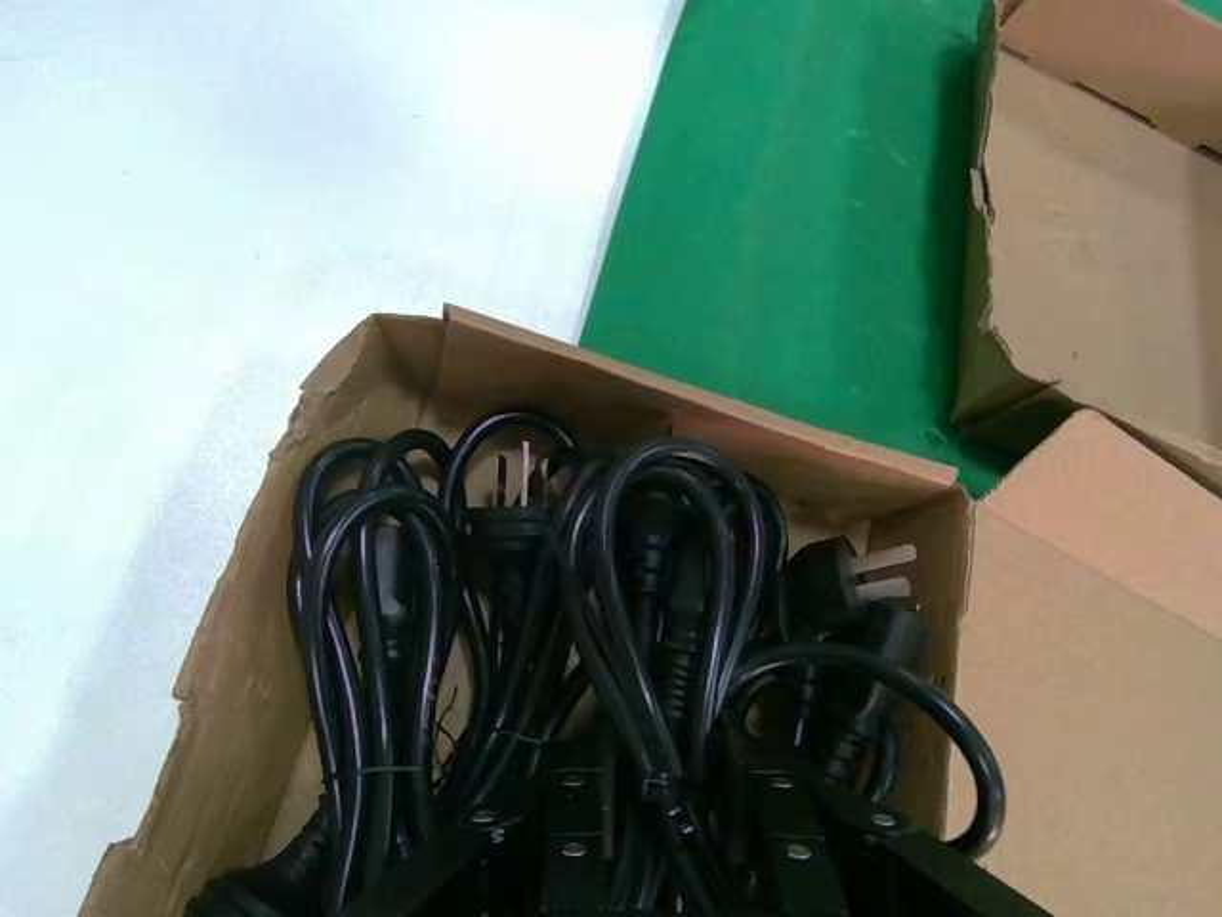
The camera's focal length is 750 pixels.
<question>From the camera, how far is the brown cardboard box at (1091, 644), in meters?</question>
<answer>0.269m</answer>
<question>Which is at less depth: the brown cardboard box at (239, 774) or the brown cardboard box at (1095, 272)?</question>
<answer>the brown cardboard box at (239, 774)</answer>
